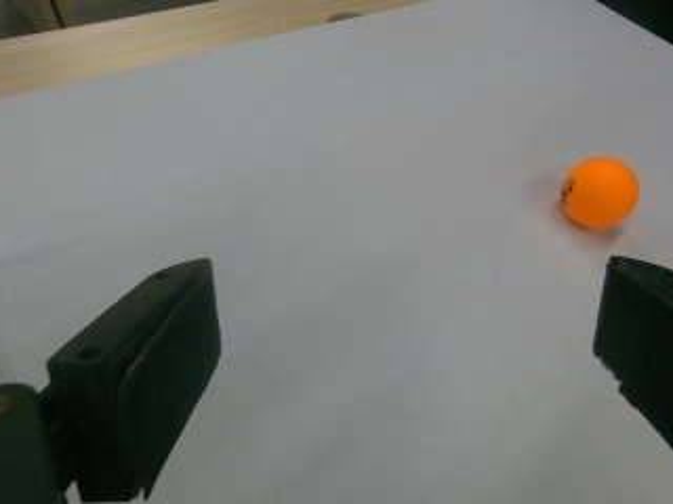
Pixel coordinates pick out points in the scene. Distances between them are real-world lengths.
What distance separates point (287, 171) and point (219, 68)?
4.20 inches

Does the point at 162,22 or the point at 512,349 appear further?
the point at 162,22

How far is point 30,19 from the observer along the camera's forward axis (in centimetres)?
146.5

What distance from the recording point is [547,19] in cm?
42.0

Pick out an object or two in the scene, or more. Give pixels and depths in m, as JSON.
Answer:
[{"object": "ball", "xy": [598, 190], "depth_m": 0.237}]

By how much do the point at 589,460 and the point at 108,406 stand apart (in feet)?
0.63

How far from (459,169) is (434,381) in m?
0.14

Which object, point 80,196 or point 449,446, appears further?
point 80,196

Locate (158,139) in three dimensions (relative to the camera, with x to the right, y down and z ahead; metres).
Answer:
(-0.101, -0.064, 0.266)

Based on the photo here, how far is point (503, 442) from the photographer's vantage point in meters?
0.18

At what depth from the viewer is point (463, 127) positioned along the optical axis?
1.006 ft

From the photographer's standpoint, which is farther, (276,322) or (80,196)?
(80,196)

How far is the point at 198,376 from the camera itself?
0.287 feet

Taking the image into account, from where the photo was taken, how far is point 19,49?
339 millimetres

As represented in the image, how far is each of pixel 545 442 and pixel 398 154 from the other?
0.18m

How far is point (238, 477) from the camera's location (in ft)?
0.55

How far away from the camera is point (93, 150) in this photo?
0.26 meters

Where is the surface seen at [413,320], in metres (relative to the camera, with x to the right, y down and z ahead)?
(0.036, 0.032, 0.214)
